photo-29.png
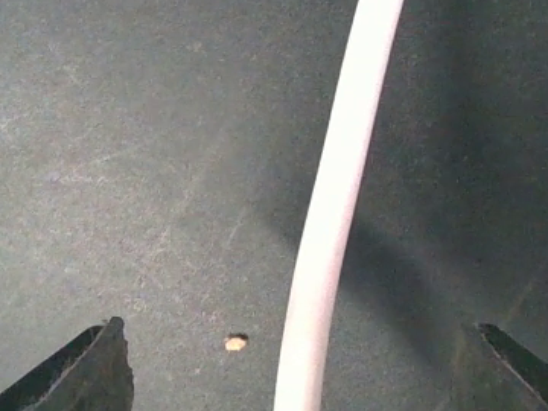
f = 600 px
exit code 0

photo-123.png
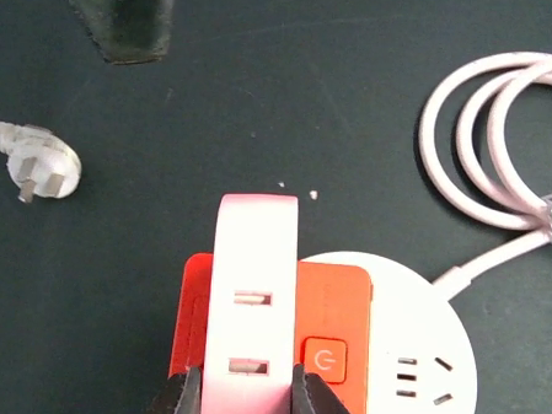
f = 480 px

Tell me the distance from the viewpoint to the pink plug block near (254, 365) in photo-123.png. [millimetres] I'd estimate 89 mm.
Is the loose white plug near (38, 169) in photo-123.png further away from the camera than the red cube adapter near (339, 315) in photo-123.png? Yes.
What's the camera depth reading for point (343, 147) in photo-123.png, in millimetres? That's 260 mm.
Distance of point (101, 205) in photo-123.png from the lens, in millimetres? Roughly 252 mm.
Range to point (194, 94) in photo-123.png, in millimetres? The depth is 273 mm.
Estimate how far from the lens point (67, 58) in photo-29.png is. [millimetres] The camera is 130 mm from point (67, 58) in photo-29.png.
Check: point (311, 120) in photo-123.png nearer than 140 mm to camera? No.
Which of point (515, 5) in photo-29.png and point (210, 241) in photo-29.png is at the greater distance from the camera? Probably point (210, 241) in photo-29.png.
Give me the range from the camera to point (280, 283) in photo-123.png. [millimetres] 94 mm, roughly.
